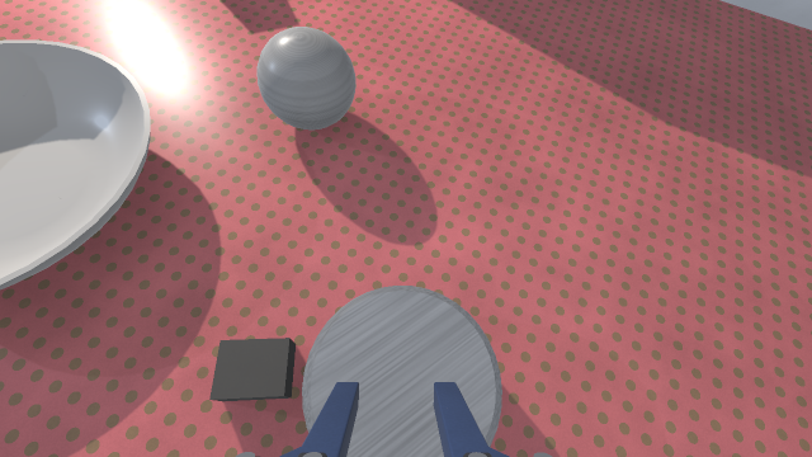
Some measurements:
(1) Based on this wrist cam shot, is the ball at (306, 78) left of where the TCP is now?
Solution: Yes.
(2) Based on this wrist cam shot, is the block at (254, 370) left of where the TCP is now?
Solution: Yes.
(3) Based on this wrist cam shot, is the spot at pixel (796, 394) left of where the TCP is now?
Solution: No.
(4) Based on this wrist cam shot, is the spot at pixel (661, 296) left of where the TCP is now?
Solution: No.
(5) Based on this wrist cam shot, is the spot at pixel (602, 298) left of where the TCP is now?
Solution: No.
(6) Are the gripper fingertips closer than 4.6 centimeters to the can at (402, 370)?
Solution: Yes.
